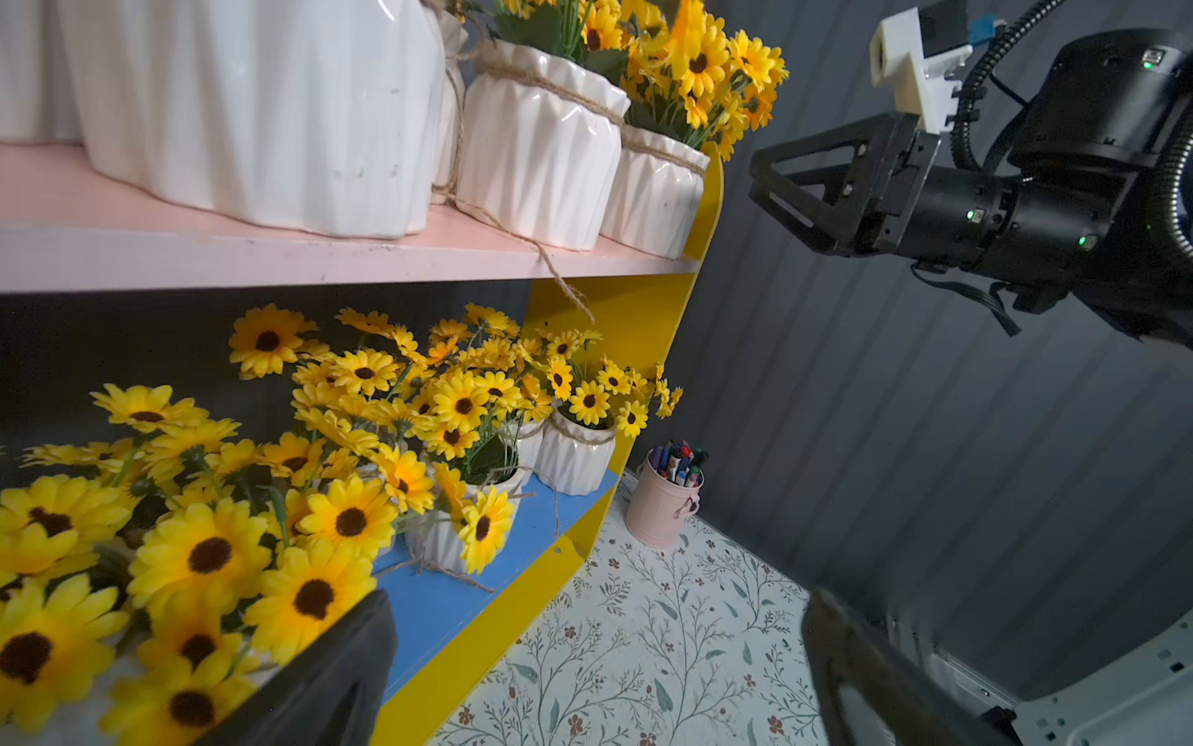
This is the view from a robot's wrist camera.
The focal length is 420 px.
The width of the pink pen cup seen at column 665, row 503 is 8.8 centimetres.
Going straight from the pink pen cup seen at column 665, row 503 to the blue board seen at column 437, row 604 covers 38.5 centimetres.
For the twine seen at column 660, row 153 versus the pink pen cup seen at column 665, row 503, the deeper object is the pink pen cup.
The depth of the blue board seen at column 437, row 604 is 31.8 centimetres.
